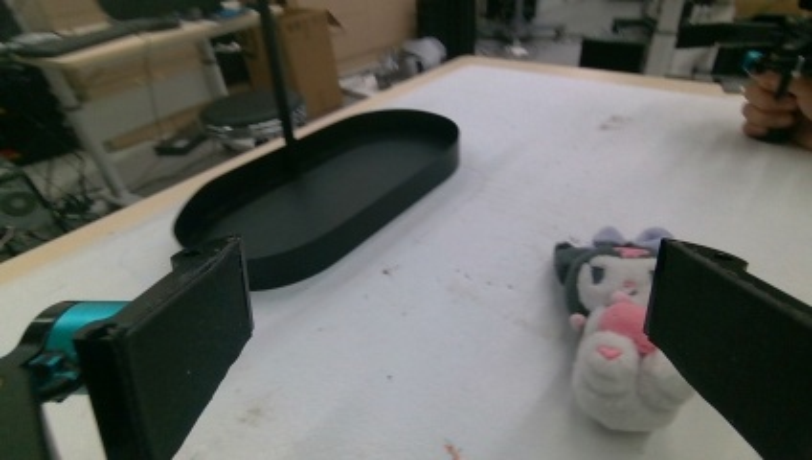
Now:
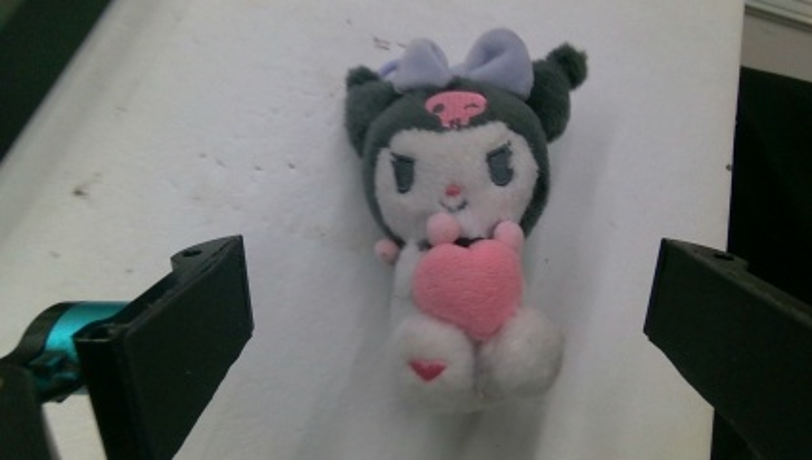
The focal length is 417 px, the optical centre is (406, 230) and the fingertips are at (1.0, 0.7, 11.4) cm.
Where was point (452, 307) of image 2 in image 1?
[627, 326]
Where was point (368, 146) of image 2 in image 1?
[570, 273]
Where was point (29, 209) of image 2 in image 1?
[358, 273]
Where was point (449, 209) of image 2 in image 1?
[625, 293]
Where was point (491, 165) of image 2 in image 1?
[651, 276]
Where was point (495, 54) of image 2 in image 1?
[654, 237]
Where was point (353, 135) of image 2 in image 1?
[559, 268]
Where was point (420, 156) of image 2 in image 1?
[609, 266]
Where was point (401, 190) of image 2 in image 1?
[595, 282]
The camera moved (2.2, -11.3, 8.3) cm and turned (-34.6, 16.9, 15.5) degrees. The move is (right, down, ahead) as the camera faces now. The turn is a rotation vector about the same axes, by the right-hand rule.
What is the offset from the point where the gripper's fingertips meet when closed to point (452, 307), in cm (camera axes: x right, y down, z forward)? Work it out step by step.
Same point in image 1: (627, 326)
Lens distortion: small
Without the rotation = (627, 326) rotated by (34.6, -16.9, -15.5) degrees = (479, 22)
Shift in y = 22 - 307 = -285 px
Pixels from centre = 22 - 230 = -208 px
Depth = (focal length × move down - pixels from centre × move ahead) / shift = (417 × (-11.3) - (-208) × 8.3) / (-285) = (-4712.1 - (-1726.4)) / (-285) = -2985.7 / (-285) = 10.5 cm
Right of the camera = (x - centre x) × depth / focal length = (452 - 406) × 10.5 / 417 = 1.2 cm
Down from the camera = (y - centre y) × depth / focal length = (307 - 230) × 10.5 / 417 = 1.9 cm
From the fingertips = (right, down, depth) - fingertips = (1.2, 1.9, 10.5) - (1.0, 0.7, 11.4) = (0.2, 1.2, -0.9) cm
Between the fingers? yes
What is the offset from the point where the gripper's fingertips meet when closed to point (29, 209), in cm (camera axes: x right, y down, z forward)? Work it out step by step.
Same point in image 1: (358, 273)
Lens distortion: small
Without the rotation = (358, 273) rotated by (34.6, -16.9, -15.5) degrees = (184, 30)
Shift in y = 30 - 209 = -179 px
Pixels from centre = 30 - 230 = -200 px
Depth = (focal length × move down - pixels from centre × move ahead) / shift = (417 × (-11.3) - (-200) × 8.3) / (-179) = (-4712.1 - (-1660)) / (-179) = -3052.1 / (-179) = 17.1 cm
Right of the camera = (x - centre x) × depth / focal length = (29 - 406) × 17.1 / 417 = -15.5 cm
Down from the camera = (y - centre y) × depth / focal length = (209 - 230) × 17.1 / 417 = -0.9 cm
From the fingertips = (right, down, depth) - fingertips = (-15.5, -0.9, 17.1) - (1.0, 0.7, 11.4) = (-16.5, -1.6, 5.7) cm
Between the fingers? no
